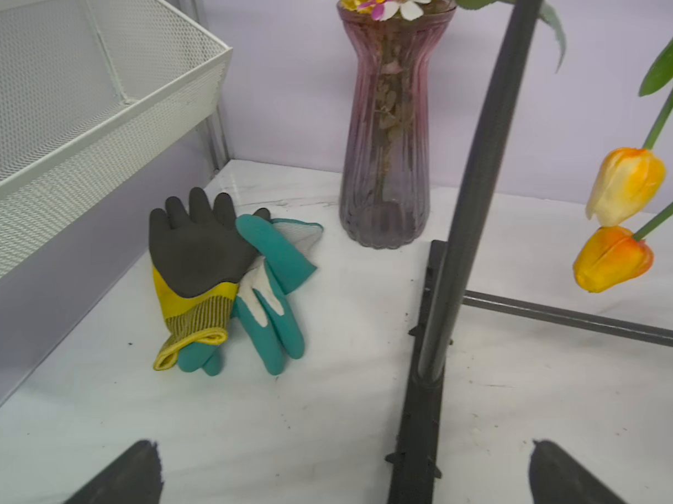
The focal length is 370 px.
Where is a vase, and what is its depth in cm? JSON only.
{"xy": [384, 199], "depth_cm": 38.0}
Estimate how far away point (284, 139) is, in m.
0.56
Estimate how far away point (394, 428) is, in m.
0.27
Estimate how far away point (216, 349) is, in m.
0.30
